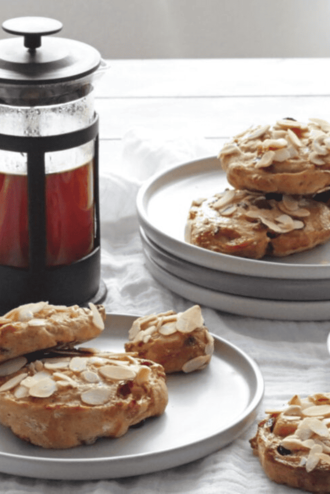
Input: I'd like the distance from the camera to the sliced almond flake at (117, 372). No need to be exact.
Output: 0.75 metres.
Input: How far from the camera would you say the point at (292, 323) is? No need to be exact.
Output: 0.90 metres.
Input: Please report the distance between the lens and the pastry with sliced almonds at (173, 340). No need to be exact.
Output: 0.81 metres.
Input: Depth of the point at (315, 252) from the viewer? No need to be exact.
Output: 0.94 metres.
